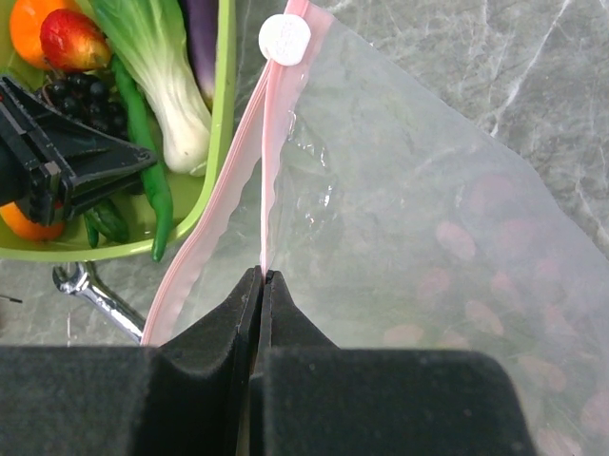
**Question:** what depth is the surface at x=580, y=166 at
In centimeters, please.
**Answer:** Approx. 33.4 cm

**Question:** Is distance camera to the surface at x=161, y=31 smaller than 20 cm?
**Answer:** No

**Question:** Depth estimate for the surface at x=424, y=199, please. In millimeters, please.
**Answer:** Approx. 348 mm

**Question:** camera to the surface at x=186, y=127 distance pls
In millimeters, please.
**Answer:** Approx. 347 mm

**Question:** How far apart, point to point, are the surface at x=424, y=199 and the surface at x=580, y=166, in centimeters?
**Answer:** Approx. 12.0 cm

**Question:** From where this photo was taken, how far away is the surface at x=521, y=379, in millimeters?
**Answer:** Approx. 312 mm

